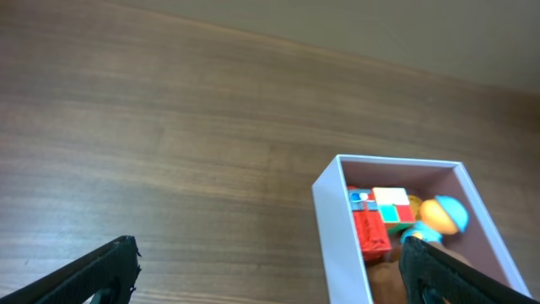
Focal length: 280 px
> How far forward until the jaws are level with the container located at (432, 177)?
About 275 millimeters.
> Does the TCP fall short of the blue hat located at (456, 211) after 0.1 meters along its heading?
Yes.
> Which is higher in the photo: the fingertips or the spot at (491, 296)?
The fingertips.
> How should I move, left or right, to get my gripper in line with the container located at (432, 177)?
Right.
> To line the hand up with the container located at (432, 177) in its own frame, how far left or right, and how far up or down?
239 millimeters to the right; 138 millimeters down.
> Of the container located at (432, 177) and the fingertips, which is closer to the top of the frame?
The container located at (432, 177).
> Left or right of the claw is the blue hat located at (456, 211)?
Right.
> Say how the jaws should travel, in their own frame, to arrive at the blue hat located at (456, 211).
236 millimeters to the right; 145 millimeters down; 206 millimeters forward.
